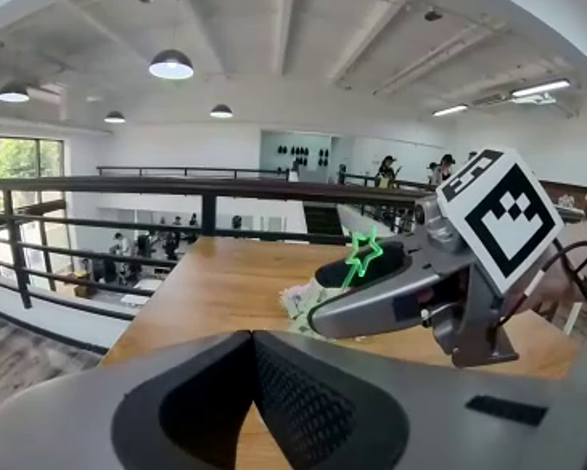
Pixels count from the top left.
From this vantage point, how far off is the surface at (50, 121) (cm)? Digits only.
316.7
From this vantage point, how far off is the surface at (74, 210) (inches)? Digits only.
192.7
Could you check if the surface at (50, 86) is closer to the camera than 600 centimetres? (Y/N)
Y.
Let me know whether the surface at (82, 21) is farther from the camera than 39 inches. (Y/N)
Y.
